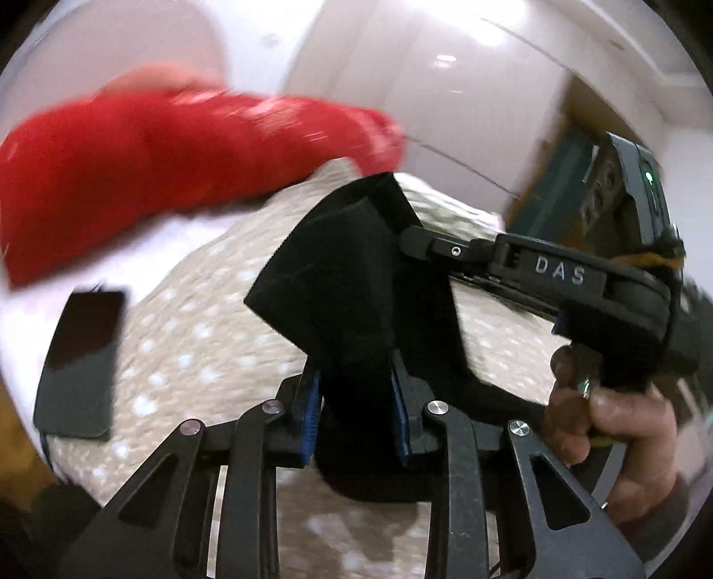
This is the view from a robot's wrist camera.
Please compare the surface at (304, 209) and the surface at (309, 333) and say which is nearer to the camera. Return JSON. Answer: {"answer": "surface at (309, 333)"}
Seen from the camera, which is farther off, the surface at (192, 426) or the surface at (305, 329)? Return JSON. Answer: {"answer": "surface at (305, 329)"}
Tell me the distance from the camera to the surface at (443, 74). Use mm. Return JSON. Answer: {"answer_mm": 1535}
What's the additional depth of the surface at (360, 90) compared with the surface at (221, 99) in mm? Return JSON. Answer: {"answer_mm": 1319}
